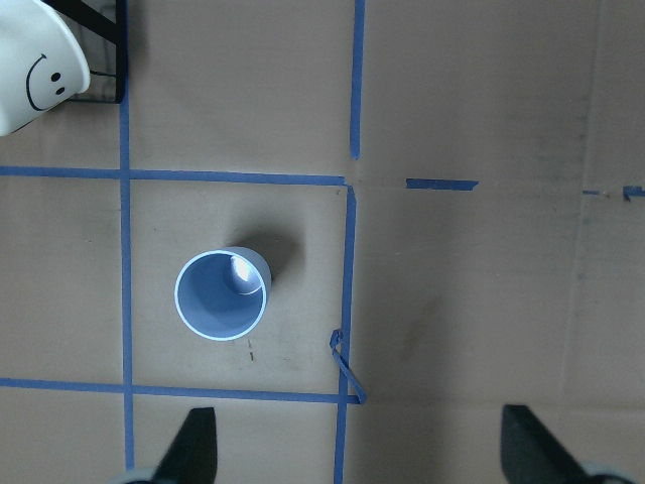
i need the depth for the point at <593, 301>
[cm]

49.3 centimeters.

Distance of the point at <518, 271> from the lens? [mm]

492 millimeters.

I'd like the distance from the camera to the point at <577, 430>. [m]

0.513 meters.

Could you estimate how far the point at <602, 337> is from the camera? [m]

0.498 meters.

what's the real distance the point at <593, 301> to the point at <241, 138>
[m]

0.408 meters.

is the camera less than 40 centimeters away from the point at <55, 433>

No.

